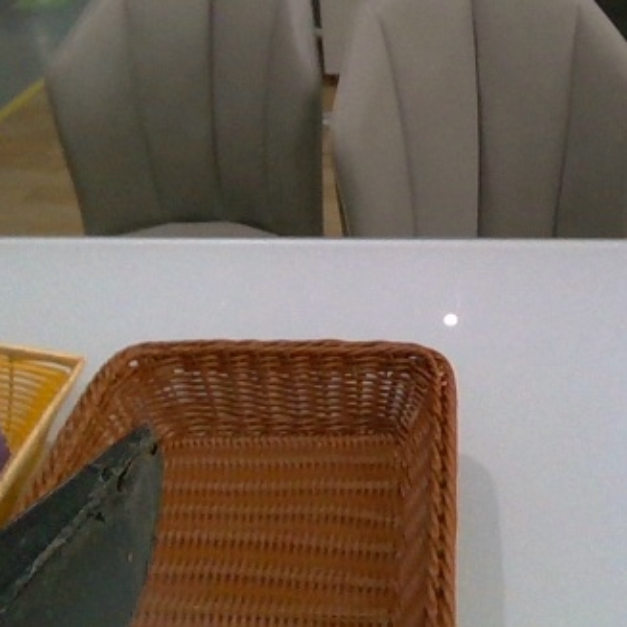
What is the Euclidean distance from the gripper fingertips to the brown basket located at [296, 604]?

37.9 centimeters.

